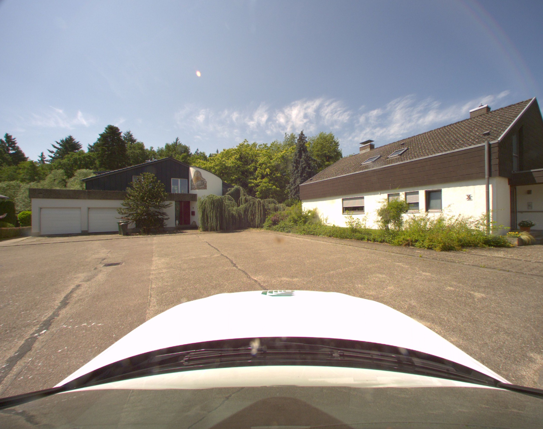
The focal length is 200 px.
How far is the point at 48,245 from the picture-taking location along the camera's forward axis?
11.6 metres

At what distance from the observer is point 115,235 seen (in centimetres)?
1619

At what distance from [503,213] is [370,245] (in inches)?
242

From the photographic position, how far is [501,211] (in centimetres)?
869

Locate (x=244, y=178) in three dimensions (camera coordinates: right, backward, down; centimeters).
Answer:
(-813, -5430, -905)

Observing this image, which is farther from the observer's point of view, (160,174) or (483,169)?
(160,174)

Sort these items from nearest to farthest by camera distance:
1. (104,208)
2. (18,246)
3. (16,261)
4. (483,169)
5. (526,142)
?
(16,261)
(483,169)
(526,142)
(18,246)
(104,208)

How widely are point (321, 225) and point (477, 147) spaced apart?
8641 millimetres

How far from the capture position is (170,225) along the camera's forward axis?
19627 mm

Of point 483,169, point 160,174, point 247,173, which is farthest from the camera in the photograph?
point 247,173

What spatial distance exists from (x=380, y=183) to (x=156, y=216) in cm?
1787

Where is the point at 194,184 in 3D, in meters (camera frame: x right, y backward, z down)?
(-8.55, -21.39, -2.97)

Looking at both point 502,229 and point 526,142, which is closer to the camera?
point 502,229

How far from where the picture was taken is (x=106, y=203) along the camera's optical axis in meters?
17.3

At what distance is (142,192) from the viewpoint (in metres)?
16.8

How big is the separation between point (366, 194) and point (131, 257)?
1330 centimetres

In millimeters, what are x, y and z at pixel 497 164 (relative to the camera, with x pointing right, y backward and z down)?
(8891, -8146, -1937)

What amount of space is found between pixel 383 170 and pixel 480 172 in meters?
4.42

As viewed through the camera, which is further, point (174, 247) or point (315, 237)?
point (315, 237)

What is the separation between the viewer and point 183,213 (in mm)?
21204

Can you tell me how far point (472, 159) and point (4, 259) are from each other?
19.3m

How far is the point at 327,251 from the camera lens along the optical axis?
761 cm

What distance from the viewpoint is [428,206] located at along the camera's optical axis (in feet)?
34.5
